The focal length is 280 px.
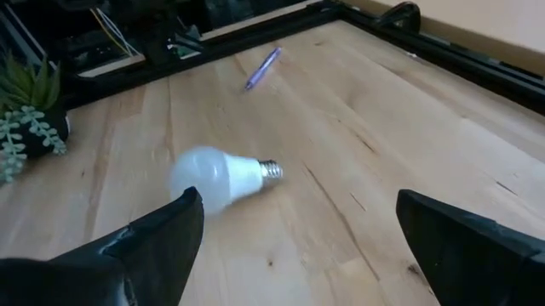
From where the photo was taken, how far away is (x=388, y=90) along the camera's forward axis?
35.1 cm

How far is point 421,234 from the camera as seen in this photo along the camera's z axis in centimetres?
9.1

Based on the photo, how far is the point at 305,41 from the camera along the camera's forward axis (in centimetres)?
52.5

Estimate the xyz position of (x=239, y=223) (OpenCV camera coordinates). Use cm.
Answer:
(-3.2, 6.1, 24.6)

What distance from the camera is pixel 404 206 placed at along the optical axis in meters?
0.10

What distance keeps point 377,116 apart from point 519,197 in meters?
0.15

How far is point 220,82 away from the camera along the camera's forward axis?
1.516 feet

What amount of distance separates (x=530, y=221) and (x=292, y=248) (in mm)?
173

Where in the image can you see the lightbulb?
(223, 175)

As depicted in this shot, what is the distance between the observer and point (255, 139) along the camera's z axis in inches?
13.00

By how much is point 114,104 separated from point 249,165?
1.216 ft

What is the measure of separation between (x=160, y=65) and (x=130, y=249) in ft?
1.72

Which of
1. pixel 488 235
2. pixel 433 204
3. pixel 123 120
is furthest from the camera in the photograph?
pixel 123 120

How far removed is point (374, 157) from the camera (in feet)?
0.89

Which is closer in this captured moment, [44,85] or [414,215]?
[414,215]

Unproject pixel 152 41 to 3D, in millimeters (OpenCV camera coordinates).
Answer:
(-219, -202, 487)

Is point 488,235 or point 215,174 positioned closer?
point 488,235

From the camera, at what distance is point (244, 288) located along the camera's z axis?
20.2 cm
